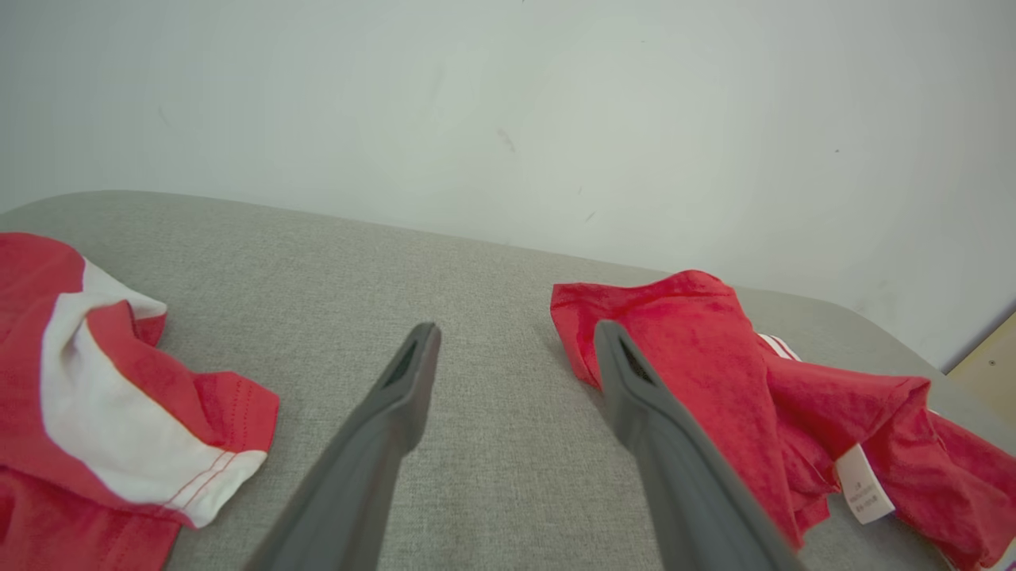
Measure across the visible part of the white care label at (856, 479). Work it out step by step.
Physical size ≈ 3.5 cm
Endpoints: (843, 455), (878, 518)
Size in pixels = √((878 - 843)² + (518 - 455)²) = 72 px
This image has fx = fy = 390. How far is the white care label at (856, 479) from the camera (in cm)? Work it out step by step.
Distance = focal length × physical size / size in pixels = 390 × 3.5 / 72 = 19.0 cm
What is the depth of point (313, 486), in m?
0.061
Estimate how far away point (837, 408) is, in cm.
19.4
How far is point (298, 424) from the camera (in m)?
0.183
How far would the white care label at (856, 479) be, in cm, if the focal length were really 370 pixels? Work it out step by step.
Distance = focal length × physical size / size in pixels = 370 × 3.5 / 72 = 18.0 cm
